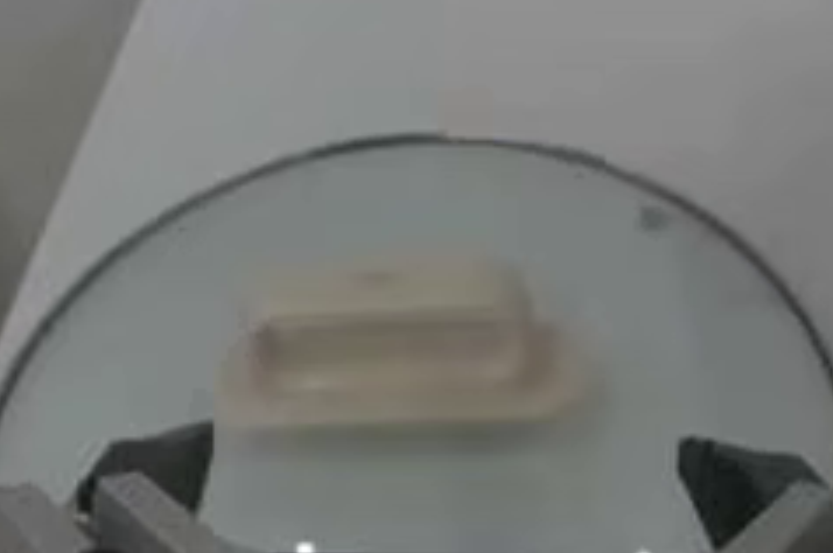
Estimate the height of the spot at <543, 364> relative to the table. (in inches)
Around 1.2 inches
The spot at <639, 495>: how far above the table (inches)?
Around 0.0 inches
